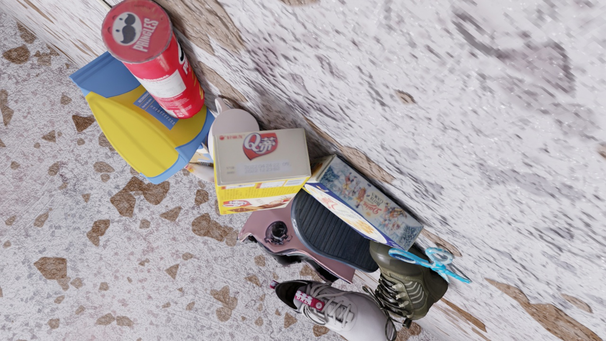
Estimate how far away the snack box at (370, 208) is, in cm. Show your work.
Edge pixels: (311, 163), (412, 244)
Real span across the view ≈ 17.3 cm
Span in the image = √((412 − 311)² + (244 − 163)²) = 129 px
Focal length ≈ 430 px
Depth = focal length × real span ÷ span in the image = 430 × 17.3 ÷ 129 = 57.7 cm
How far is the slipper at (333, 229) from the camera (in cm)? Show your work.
Edge pixels: (291, 204), (376, 270)
Real span across the view ≈ 18.3 cm
Span in the image = √((376 − 291)² + (270 − 204)²) = 108 px
Depth = focal length × real span ÷ span in the image = 430 × 18.3 ÷ 108 = 72.9 cm
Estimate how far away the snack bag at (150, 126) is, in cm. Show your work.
Edge pixels: (72, 73), (188, 162)
Real span across the view ≈ 24.2 cm
Span in the image = √((188 − 72)² + (162 − 73)²) = 146 px
Depth = focal length × real span ÷ span in the image = 430 × 24.2 ÷ 146 = 71.3 cm
